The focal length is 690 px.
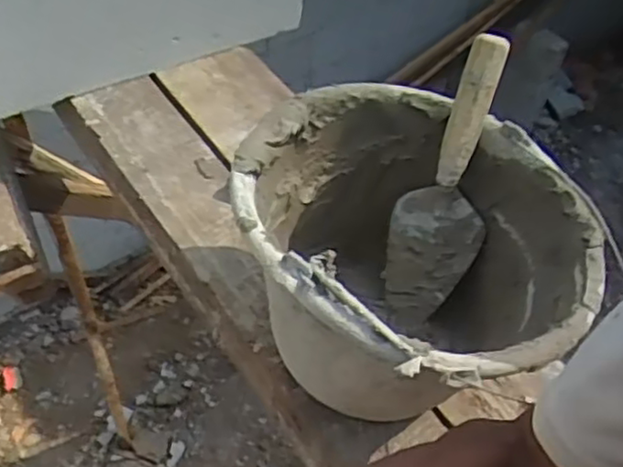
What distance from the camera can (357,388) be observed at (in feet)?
1.89

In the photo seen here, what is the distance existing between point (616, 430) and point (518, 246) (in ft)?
1.02

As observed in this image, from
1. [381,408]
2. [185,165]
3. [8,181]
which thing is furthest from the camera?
[8,181]

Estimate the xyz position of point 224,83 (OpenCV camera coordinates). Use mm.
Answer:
(-117, -201, 915)

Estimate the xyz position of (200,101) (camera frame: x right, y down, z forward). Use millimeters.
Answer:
(-146, -174, 896)

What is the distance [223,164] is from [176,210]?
95 millimetres

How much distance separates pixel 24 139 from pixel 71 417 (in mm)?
1686

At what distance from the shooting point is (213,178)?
2.661 ft

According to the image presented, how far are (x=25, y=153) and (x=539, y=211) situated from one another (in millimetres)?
1082

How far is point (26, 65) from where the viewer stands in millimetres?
803

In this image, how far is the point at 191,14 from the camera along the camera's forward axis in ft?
2.92

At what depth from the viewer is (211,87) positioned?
0.91 metres

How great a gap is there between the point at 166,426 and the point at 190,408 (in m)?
0.11

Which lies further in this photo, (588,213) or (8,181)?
(8,181)

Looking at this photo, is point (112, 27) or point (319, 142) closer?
point (319, 142)

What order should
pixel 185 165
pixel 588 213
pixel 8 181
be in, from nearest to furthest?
pixel 588 213, pixel 185 165, pixel 8 181

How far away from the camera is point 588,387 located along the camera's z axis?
33.5 centimetres

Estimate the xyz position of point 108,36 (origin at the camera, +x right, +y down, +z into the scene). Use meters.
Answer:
(-0.253, -0.247, 0.844)

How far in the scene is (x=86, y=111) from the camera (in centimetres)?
85.8

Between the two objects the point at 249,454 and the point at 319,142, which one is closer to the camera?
the point at 319,142

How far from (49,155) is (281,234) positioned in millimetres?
913

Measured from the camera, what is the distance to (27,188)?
4.037ft

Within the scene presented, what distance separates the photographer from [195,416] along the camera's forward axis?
267.7 cm
